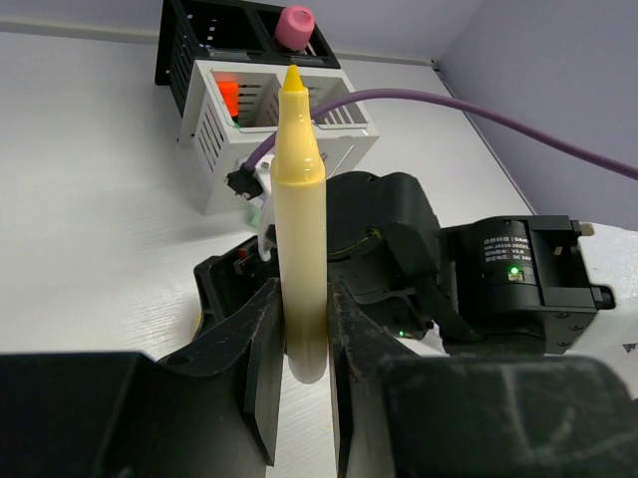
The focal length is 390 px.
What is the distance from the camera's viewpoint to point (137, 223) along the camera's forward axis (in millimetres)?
414

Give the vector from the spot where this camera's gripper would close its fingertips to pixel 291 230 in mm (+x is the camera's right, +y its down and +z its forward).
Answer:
(-2, -20, -45)

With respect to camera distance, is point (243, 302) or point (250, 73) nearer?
point (243, 302)

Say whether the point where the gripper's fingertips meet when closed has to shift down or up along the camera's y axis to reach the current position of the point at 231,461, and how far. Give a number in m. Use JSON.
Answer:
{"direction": "down", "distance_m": 0.017}

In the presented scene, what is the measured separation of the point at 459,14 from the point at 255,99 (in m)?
0.62

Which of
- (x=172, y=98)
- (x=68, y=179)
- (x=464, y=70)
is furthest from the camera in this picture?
(x=464, y=70)

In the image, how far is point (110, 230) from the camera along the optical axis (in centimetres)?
39.9

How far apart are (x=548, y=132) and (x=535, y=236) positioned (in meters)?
0.67

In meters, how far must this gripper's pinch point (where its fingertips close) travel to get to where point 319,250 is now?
0.04

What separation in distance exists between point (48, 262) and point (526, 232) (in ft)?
1.31

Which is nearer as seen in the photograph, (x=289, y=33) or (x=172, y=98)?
(x=289, y=33)

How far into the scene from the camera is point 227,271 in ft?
0.88

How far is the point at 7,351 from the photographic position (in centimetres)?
31.6

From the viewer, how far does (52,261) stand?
36.2cm

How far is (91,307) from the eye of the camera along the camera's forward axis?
0.36 meters

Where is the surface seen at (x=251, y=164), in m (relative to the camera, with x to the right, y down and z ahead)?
(-0.048, -0.055, 0.269)

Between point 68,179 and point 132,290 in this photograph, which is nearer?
point 132,290

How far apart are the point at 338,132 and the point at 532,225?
0.808ft

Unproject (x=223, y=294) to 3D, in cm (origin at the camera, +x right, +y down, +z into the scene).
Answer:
(-6.7, 3.4, 26.6)

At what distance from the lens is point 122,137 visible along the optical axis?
456 millimetres

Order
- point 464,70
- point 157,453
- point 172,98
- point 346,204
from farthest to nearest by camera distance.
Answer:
point 464,70, point 172,98, point 346,204, point 157,453

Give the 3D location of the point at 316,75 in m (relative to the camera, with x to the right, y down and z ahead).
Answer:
(-0.006, -0.199, 0.455)

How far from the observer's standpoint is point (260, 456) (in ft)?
0.25

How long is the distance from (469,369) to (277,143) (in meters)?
0.08

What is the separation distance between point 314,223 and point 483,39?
3.050 ft

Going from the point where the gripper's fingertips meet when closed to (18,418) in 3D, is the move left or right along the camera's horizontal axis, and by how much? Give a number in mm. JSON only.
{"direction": "left", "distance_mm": 19}

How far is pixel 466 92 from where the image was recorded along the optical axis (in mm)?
899
